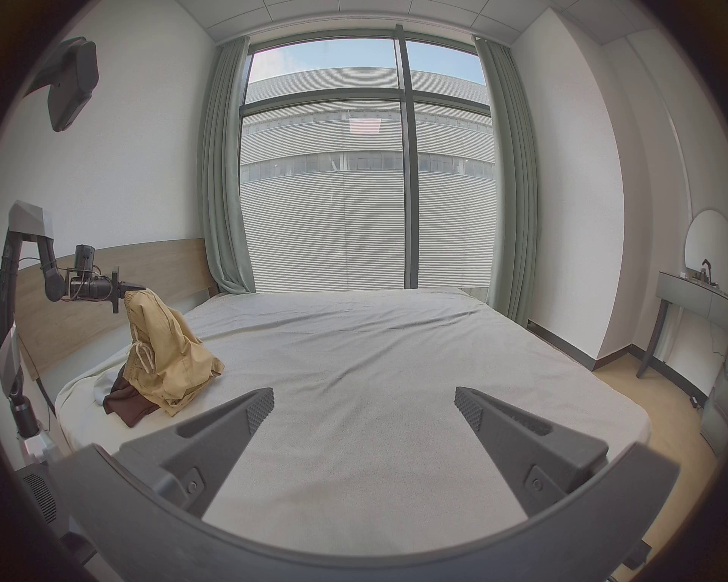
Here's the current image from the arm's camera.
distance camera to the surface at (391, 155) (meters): 1.39
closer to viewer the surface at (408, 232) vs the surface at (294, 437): surface at (294, 437)
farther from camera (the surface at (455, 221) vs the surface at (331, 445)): surface at (455, 221)
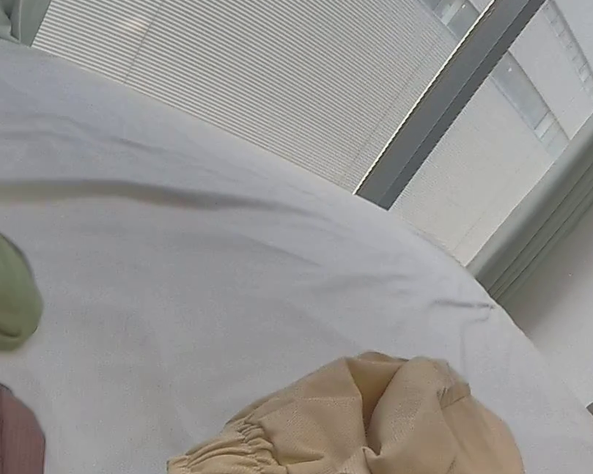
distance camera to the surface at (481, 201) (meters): 1.71
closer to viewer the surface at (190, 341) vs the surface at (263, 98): surface at (190, 341)
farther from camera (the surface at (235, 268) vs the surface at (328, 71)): surface at (328, 71)
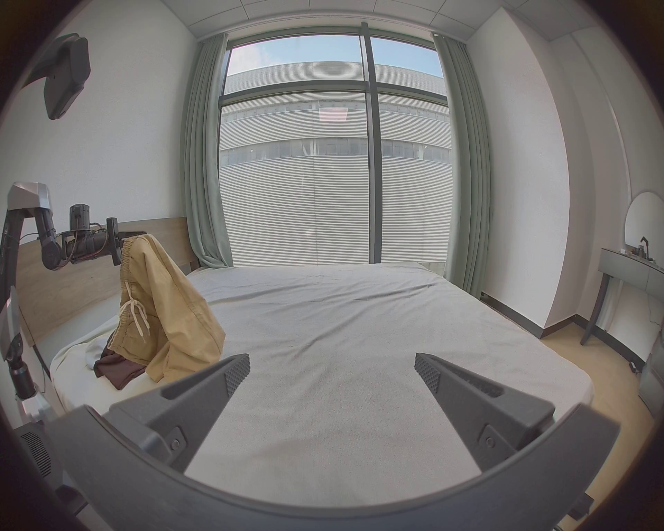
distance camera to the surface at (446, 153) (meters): 1.31
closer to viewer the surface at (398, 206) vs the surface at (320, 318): surface at (320, 318)
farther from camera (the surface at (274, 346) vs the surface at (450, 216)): surface at (450, 216)
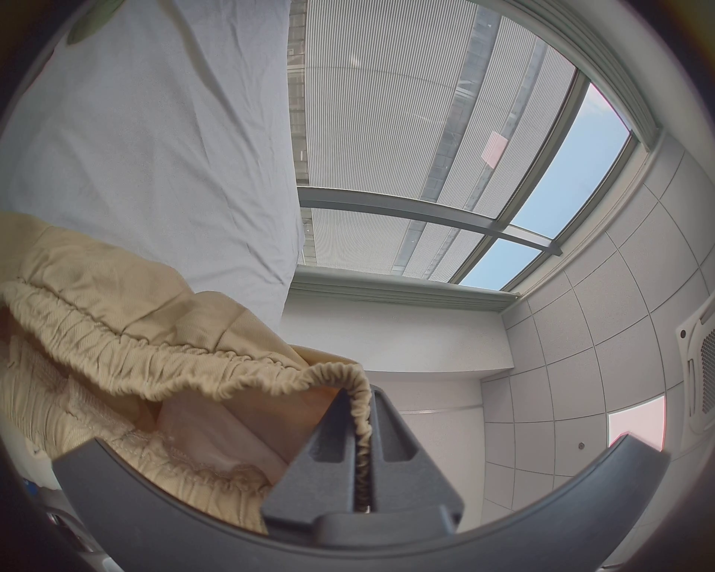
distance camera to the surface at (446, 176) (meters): 1.17
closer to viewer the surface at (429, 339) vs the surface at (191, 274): surface at (191, 274)
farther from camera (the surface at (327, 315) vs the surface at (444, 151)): surface at (327, 315)
